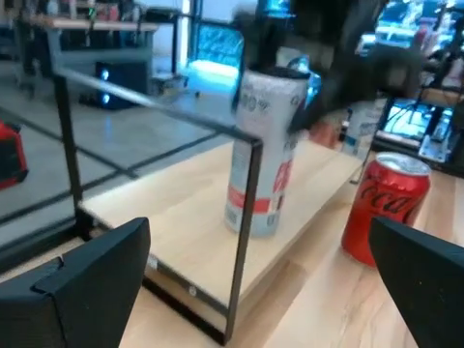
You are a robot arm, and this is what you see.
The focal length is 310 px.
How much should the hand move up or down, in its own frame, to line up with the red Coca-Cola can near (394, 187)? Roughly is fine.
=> In the gripper's own frame, the vertical correction needed to align with the red Coca-Cola can near (394, 187) is 0.06 m down.
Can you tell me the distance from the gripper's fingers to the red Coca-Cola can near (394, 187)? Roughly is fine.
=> Around 0.26 m to the red Coca-Cola can near (394, 187).
